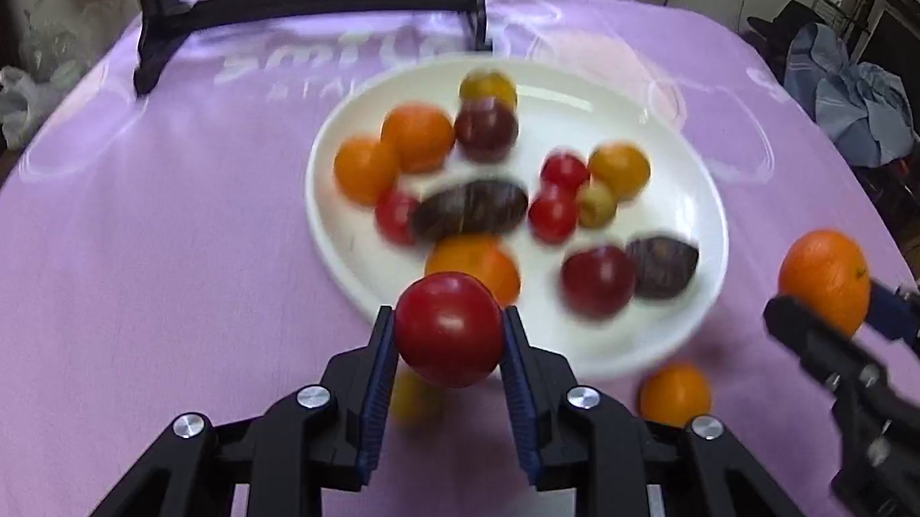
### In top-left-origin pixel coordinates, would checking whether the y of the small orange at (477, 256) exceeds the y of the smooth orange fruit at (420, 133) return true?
yes

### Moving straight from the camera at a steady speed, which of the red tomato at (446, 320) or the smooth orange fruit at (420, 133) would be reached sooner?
the red tomato

